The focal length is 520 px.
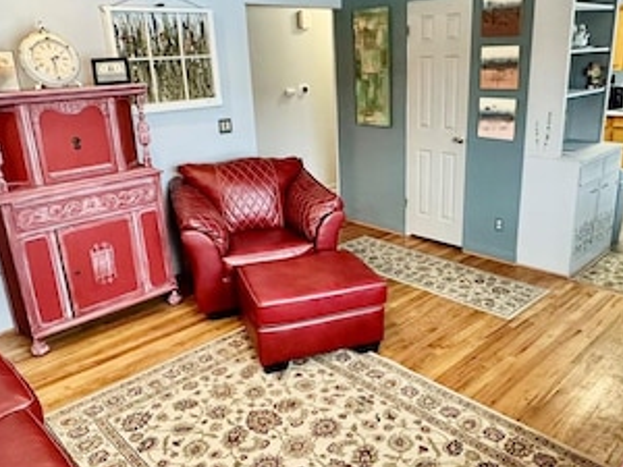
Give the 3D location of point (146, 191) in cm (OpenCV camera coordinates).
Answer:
(-102, -26, 332)

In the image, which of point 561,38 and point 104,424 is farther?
point 561,38

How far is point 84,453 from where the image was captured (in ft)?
7.51

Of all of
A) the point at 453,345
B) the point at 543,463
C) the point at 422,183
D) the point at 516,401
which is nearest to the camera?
the point at 543,463

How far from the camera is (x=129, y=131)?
3.38 m

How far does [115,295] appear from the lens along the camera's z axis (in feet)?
10.8

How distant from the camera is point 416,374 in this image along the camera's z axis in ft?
8.64

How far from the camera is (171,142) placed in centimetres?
381

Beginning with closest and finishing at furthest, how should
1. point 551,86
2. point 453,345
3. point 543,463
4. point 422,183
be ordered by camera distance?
point 543,463
point 453,345
point 551,86
point 422,183

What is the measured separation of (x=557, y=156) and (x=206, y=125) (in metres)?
2.58

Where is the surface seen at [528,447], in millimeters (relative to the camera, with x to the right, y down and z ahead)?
(916, 891, 2104)

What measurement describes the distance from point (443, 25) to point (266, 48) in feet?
6.71

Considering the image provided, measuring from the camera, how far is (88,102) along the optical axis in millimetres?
3118

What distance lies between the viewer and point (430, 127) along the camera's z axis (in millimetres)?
4309

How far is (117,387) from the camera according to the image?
2704mm

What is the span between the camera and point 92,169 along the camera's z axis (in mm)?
3187

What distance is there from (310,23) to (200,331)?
372cm

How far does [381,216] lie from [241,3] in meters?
2.25

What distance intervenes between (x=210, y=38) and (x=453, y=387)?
2936 mm

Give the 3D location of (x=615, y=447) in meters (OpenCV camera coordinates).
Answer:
(1.27, 0.89, 2.07)

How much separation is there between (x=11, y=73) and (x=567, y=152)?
142 inches
